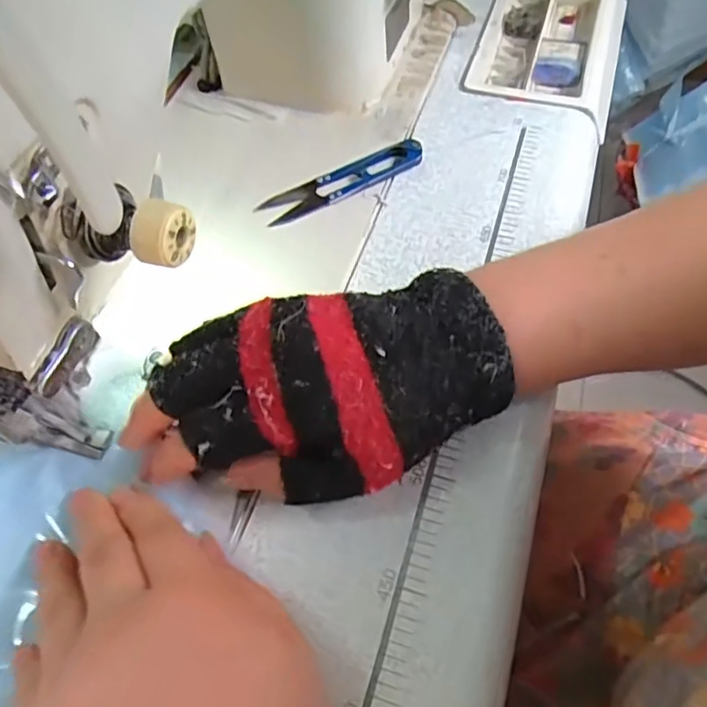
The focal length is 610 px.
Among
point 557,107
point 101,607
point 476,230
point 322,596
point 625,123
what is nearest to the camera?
point 101,607

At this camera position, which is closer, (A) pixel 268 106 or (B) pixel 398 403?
(B) pixel 398 403

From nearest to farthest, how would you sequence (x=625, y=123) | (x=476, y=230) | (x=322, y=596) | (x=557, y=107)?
(x=322, y=596), (x=476, y=230), (x=557, y=107), (x=625, y=123)

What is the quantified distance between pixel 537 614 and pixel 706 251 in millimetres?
291

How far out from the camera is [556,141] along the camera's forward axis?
389 millimetres

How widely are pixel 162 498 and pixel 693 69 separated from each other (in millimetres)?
1499

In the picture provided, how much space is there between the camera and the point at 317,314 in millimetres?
247

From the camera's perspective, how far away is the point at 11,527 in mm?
266

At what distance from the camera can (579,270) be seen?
271mm

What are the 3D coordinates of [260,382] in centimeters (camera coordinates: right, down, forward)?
(-3.5, 1.1, 22.7)

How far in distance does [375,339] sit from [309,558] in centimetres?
9.6

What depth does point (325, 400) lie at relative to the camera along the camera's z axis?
225mm

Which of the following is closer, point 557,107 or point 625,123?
point 557,107

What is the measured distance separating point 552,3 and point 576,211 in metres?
0.232

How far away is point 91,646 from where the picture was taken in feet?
0.631

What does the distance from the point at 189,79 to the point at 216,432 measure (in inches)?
12.51

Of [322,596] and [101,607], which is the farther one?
[322,596]

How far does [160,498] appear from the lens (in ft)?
0.856

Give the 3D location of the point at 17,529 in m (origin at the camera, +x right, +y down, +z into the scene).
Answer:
(-0.147, 0.077, 0.265)

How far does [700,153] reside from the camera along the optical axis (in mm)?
987

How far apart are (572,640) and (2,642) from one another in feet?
1.109

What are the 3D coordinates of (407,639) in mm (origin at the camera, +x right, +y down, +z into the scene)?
(21, 111, 234)

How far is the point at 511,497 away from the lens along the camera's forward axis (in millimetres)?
270
